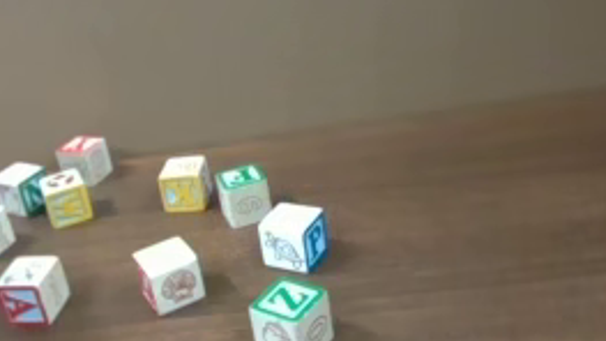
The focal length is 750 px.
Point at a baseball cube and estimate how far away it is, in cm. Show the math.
Position in the image: (291, 314)
Opposite edges: (252, 323), (330, 323)
Apparent size = 330 - 252 = 78 px
Real size: about 3.9 cm
Depth = focal length * real size / apparent size = 750 * 3.9 / 78 = 37.5 cm
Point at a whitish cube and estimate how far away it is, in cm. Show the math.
Position in the image: (33, 291)
Opposite edges: (33, 256), (33, 326)
Apparent size = 326 - 256 = 70 px
Real size: about 4.0 cm
Depth = focal length * real size / apparent size = 750 * 4.0 / 70 = 42.9 cm
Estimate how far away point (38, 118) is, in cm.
63.0
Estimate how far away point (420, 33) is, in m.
0.603
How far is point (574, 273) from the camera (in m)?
0.410
